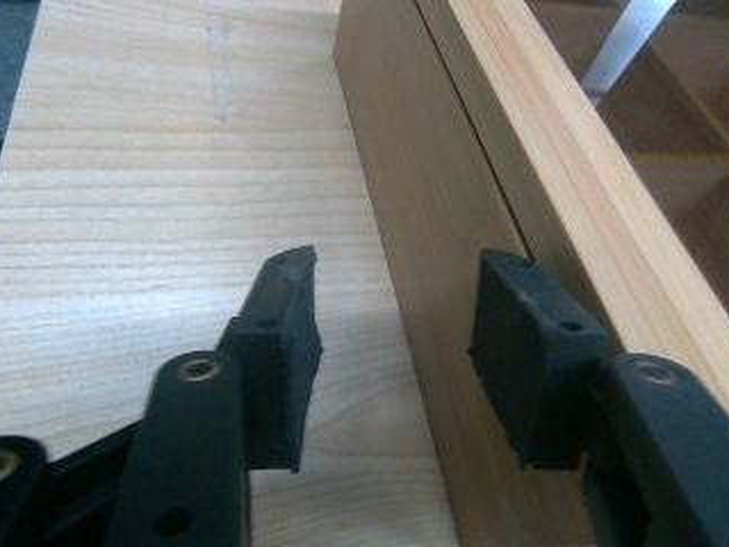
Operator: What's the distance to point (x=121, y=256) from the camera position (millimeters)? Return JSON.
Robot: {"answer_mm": 166}
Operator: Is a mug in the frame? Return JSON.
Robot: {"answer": false}
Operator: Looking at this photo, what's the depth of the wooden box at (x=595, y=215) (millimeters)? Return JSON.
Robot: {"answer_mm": 89}
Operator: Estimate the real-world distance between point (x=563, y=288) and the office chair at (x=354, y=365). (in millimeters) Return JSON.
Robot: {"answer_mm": null}
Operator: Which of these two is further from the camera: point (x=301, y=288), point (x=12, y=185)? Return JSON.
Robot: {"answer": "point (x=12, y=185)"}
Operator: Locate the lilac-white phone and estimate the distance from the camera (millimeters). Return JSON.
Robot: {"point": null, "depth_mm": null}
